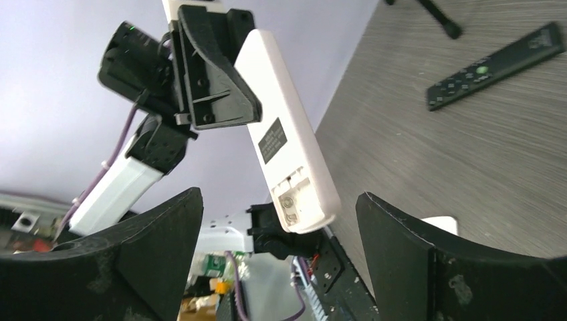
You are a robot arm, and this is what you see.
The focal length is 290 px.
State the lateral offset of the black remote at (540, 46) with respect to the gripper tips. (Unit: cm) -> right by 27.0
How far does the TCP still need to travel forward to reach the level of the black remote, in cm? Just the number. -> 20.2
